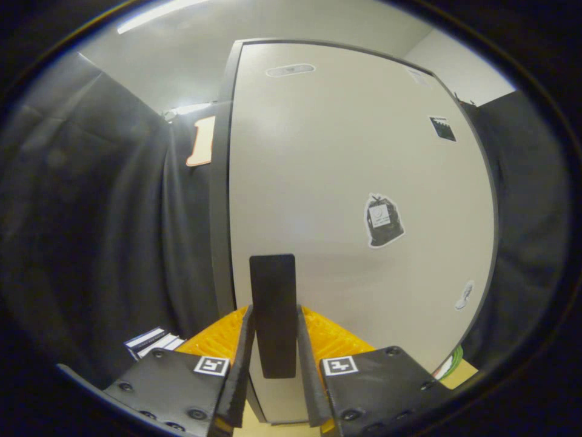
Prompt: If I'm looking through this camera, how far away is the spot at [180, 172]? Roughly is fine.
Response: about 77 cm

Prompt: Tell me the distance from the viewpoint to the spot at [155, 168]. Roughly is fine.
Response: about 74 cm

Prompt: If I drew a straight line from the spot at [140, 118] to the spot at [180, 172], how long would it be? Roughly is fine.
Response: about 41 cm

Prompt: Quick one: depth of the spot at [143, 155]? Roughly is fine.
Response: about 67 cm

